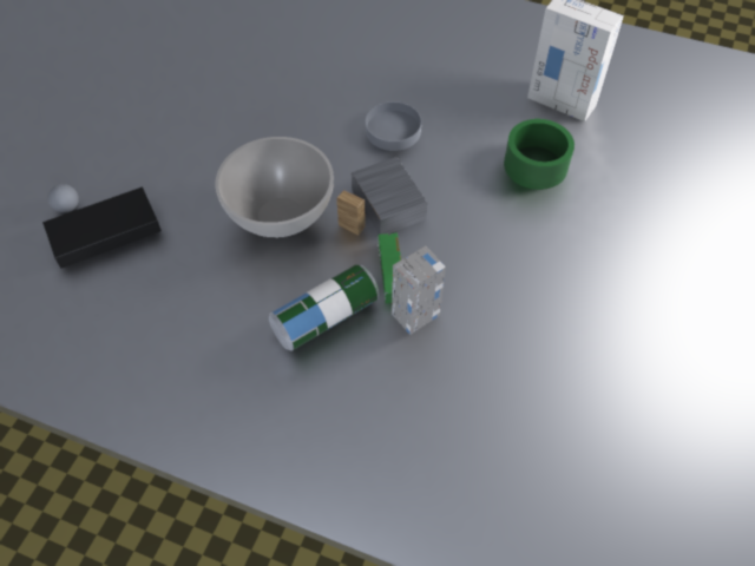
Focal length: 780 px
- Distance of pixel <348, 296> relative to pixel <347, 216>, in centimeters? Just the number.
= 14.1
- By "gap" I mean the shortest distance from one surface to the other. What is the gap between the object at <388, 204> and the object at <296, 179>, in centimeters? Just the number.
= 4.0
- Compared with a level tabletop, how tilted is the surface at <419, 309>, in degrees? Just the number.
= 90
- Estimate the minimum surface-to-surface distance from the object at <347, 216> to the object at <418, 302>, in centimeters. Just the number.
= 12.8
